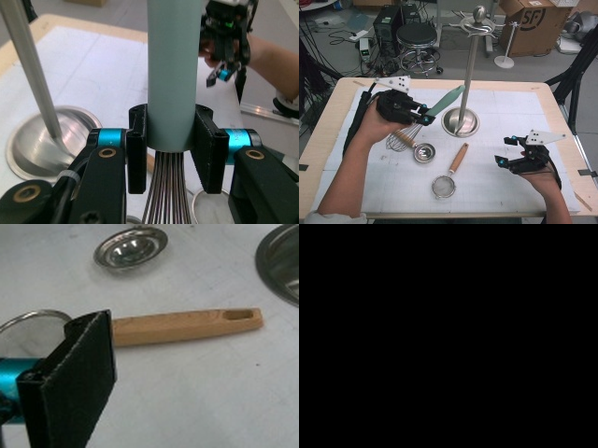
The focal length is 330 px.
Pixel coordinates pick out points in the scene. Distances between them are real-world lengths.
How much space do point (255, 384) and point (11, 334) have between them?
0.204 m

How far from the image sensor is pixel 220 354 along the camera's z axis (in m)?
0.230

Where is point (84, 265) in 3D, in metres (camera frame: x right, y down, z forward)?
(-0.064, -0.071, 0.345)

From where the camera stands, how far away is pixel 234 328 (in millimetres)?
232

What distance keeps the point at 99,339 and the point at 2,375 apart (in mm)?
26

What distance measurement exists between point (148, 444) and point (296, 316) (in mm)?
140

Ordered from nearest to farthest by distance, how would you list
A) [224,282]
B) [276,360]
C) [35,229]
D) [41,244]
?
[276,360] < [224,282] < [41,244] < [35,229]

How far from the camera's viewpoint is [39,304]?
0.318 meters

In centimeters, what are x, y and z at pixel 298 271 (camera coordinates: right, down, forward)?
(12.4, -5.4, 26.0)

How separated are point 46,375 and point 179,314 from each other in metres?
0.176

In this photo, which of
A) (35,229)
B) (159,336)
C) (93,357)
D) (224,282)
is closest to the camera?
(93,357)

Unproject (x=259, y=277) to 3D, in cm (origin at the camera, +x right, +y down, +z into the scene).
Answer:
(9.6, -5.0, 27.3)

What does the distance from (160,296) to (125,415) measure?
0.369ft

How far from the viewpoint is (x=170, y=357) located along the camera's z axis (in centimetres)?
23.9

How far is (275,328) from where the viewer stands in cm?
23.3

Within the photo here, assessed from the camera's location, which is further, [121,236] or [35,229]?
[35,229]

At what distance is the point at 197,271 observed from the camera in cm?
29.8

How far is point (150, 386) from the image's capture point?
0.226 meters

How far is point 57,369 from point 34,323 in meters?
0.239

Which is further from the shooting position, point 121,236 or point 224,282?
point 121,236

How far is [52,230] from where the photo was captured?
0.411 metres

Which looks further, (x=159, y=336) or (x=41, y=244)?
(x=41, y=244)

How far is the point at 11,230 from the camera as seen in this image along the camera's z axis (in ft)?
1.417
